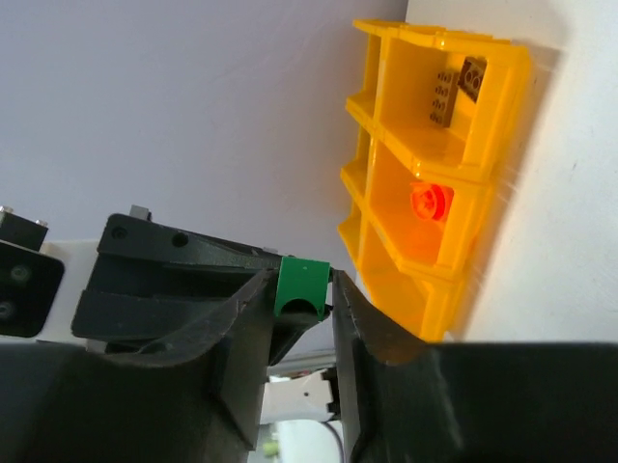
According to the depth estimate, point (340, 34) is 23.3 inches from the camera.
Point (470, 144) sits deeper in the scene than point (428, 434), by 12.6 inches.
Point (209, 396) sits 2.4 inches from the camera.
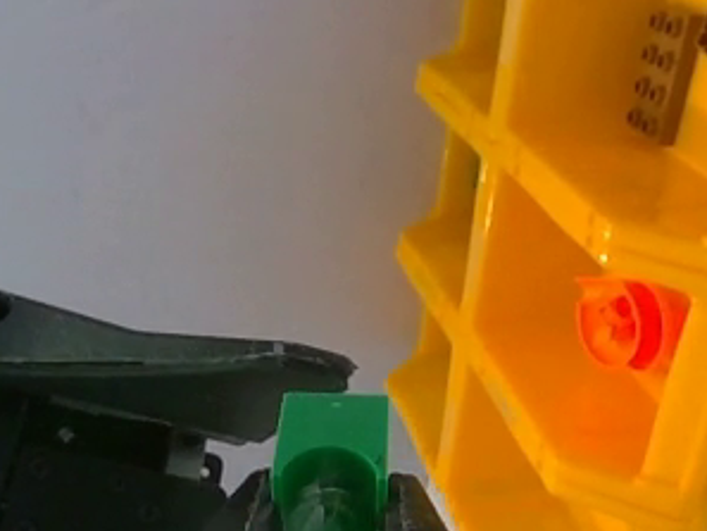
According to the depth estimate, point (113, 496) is 8.2 inches from the camera.
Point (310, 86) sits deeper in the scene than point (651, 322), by 8.0 inches.
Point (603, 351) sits 19.1 inches from the camera.
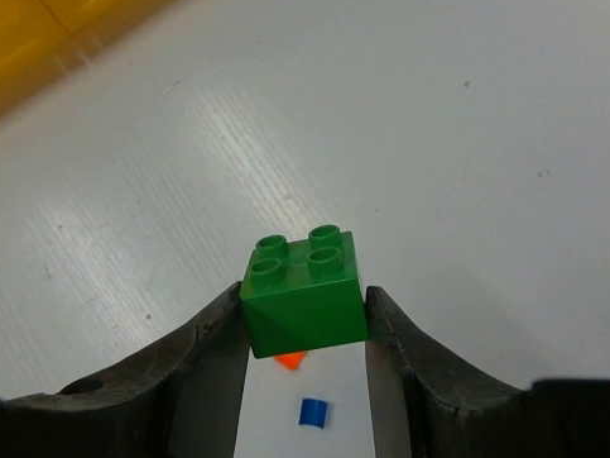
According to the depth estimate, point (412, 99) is 13.6 inches from the camera.
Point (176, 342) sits 3.9 inches from the camera.
